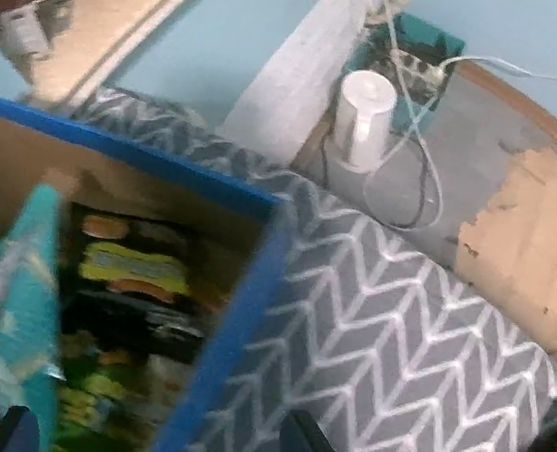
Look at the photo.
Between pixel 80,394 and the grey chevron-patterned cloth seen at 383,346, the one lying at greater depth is the grey chevron-patterned cloth seen at 383,346.
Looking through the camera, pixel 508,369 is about 25 cm away.
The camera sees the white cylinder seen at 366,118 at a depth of 87 cm.
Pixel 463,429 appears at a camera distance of 24 cm.
